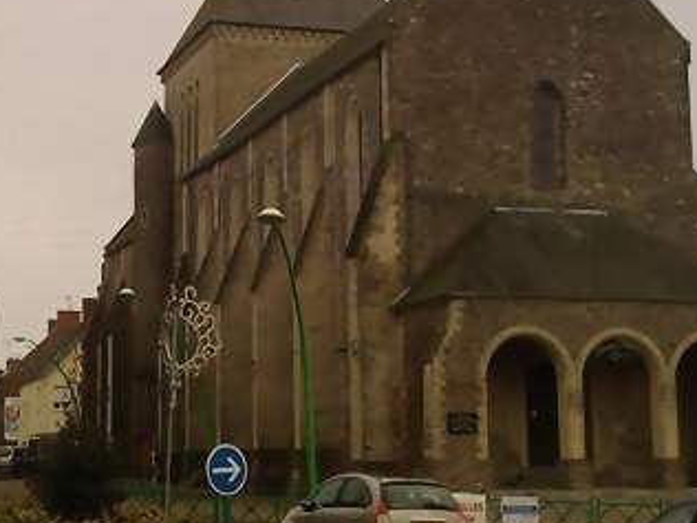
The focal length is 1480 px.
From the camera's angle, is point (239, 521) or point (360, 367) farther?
point (360, 367)

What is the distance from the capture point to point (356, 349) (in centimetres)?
3993

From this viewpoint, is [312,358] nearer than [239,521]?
No

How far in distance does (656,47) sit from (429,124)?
7.88m

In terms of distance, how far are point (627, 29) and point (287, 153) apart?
1231cm

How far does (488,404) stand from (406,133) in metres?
7.91

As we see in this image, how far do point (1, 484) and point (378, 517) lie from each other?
3645 cm

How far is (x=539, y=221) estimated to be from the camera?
4162cm

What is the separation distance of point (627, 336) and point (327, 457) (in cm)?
964

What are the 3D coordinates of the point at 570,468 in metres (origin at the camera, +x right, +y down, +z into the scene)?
(5.33, 4.99, 36.51)

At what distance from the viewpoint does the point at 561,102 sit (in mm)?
43476

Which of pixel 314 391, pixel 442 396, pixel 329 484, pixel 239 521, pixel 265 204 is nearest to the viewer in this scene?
pixel 329 484

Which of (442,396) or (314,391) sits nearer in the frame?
(442,396)

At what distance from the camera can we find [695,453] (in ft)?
134

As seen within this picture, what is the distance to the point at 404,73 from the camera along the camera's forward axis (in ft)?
137

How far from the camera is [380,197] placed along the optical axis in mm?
40654

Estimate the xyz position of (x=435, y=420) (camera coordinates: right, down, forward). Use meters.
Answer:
(2.08, 3.81, 36.11)

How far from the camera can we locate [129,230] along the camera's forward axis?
73106mm

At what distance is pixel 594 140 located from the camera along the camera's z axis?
143ft

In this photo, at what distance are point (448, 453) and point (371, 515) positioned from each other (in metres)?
17.3

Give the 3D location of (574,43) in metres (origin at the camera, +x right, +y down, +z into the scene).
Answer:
(6.59, -6.39, 43.65)

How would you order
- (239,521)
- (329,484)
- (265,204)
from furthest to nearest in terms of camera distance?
(265,204) → (239,521) → (329,484)

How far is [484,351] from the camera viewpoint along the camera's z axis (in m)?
36.6
